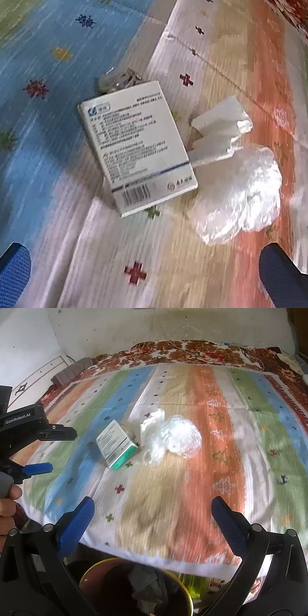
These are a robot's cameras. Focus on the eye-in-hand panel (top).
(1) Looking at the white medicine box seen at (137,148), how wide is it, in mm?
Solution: 71 mm
